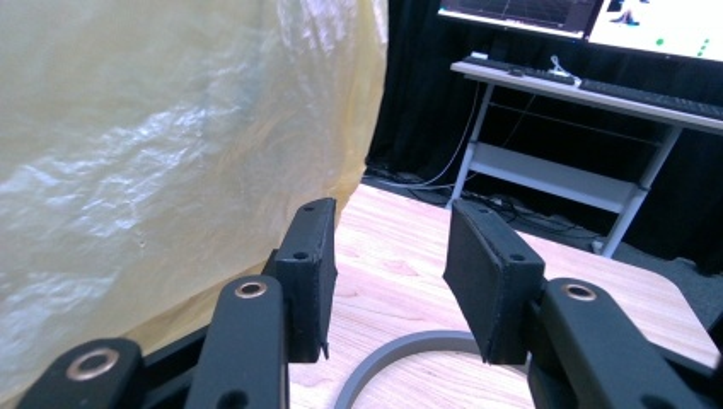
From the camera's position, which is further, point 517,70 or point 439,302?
point 517,70

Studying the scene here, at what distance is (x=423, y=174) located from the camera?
218.3 centimetres

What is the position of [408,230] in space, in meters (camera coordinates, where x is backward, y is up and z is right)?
(-0.471, -0.034, 0.060)

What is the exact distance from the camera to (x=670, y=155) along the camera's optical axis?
1624 millimetres

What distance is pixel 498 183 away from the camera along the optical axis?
2.076 meters

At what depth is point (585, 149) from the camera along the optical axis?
1.699 meters

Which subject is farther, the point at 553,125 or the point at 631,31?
the point at 553,125

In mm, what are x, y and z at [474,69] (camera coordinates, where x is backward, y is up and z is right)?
(-1362, 499, 421)

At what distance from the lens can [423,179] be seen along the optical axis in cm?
217.1

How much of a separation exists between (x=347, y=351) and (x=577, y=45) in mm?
1767

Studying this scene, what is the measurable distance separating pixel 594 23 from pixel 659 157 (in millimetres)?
603

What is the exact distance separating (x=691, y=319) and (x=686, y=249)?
1840 mm

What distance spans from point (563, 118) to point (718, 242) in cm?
92.7

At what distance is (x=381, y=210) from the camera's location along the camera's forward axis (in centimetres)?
50.9

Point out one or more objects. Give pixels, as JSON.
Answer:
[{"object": "bag", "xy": [154, 171]}, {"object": "ring", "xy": [401, 350]}]

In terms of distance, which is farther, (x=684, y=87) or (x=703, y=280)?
(x=703, y=280)

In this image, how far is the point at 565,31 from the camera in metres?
1.497

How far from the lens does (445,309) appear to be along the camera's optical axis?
0.353m
